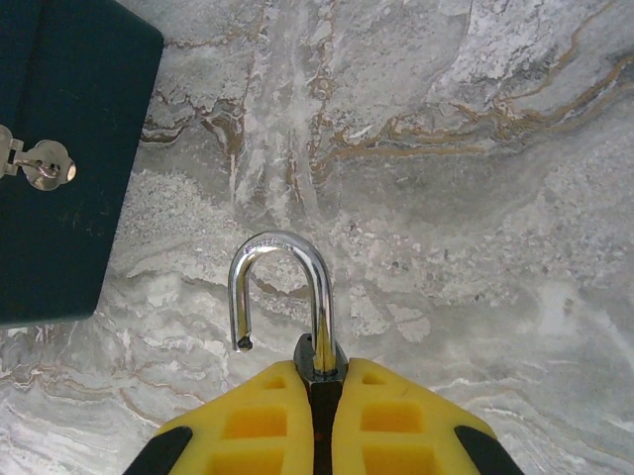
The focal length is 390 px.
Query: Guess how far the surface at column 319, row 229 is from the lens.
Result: Roughly 15.9 centimetres.
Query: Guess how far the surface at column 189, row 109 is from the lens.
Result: Roughly 19.5 centimetres.
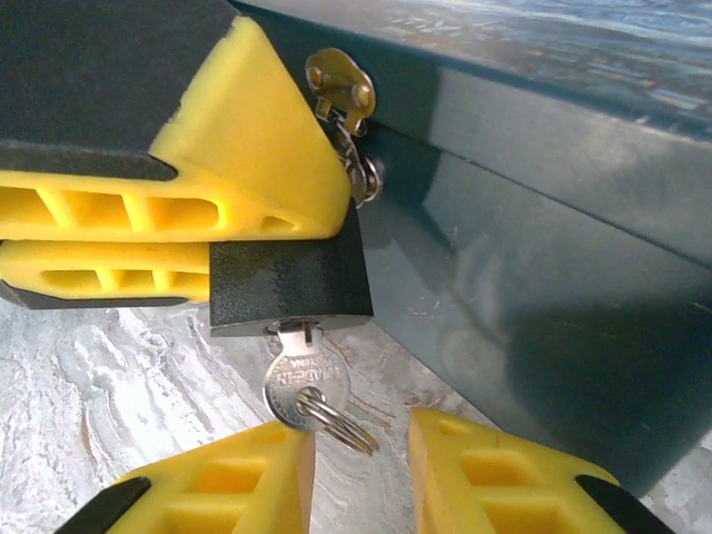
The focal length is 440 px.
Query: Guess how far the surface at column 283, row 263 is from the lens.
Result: Roughly 8.1 centimetres.
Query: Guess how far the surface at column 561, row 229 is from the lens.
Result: Roughly 7.2 centimetres.
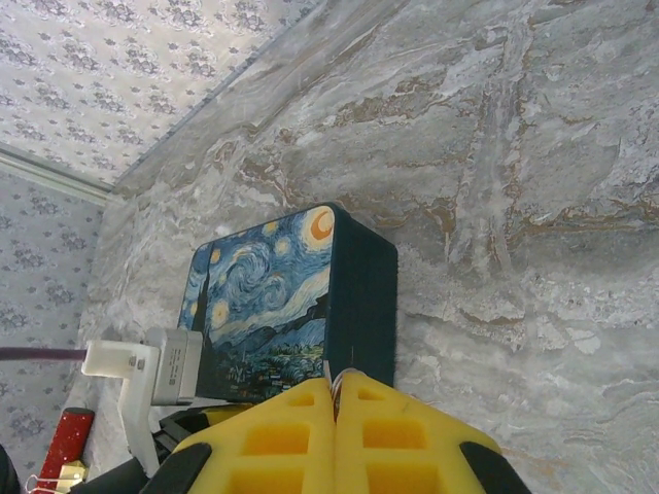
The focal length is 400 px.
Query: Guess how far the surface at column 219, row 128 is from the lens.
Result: Roughly 58.1 centimetres.
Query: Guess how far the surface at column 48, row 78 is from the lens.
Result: Roughly 61.4 centimetres.
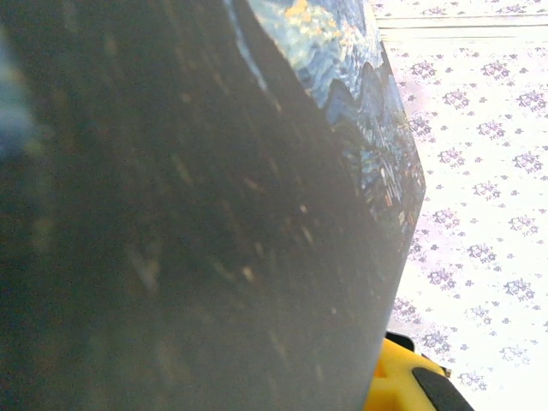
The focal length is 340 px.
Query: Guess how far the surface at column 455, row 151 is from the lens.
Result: Roughly 60.9 centimetres.
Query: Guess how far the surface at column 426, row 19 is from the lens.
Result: Roughly 66.3 centimetres.
